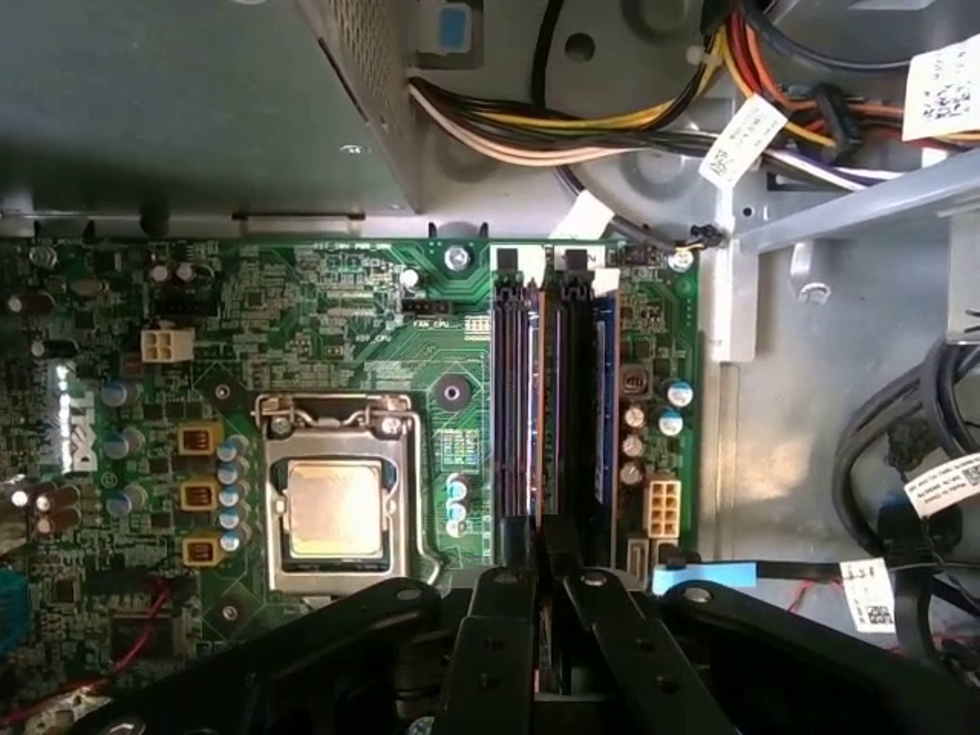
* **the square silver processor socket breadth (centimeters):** 3.0
